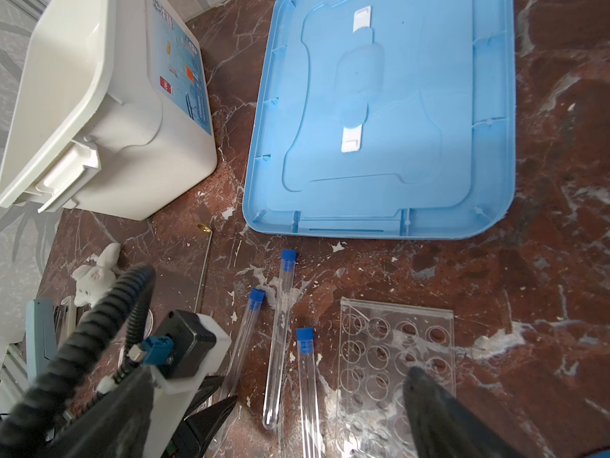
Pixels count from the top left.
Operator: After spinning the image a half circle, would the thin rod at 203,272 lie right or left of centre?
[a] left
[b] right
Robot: [b]
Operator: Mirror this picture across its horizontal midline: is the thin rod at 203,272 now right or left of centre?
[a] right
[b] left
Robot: [b]
